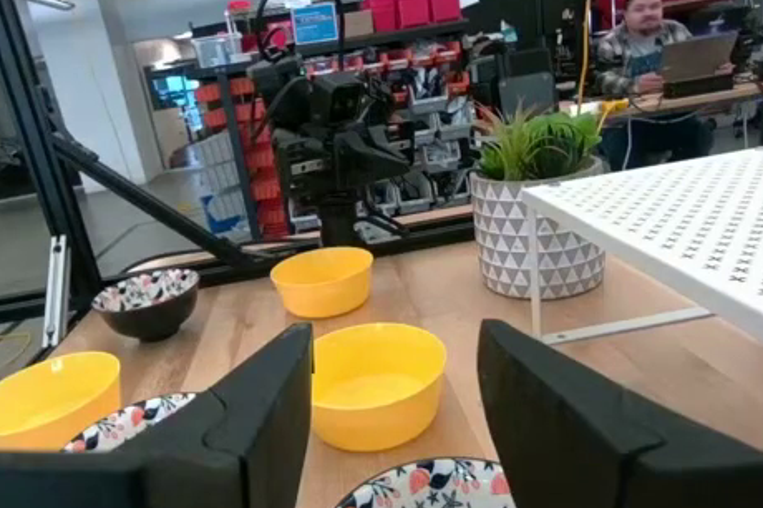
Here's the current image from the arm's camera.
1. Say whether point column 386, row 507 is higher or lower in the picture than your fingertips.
lower
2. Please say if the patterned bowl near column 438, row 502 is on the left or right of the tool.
right
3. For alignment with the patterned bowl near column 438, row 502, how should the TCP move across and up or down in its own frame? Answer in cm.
right 3.8 cm, down 15.5 cm
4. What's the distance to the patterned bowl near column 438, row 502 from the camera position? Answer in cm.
26.7 cm
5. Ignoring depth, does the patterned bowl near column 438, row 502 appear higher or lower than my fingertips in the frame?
lower
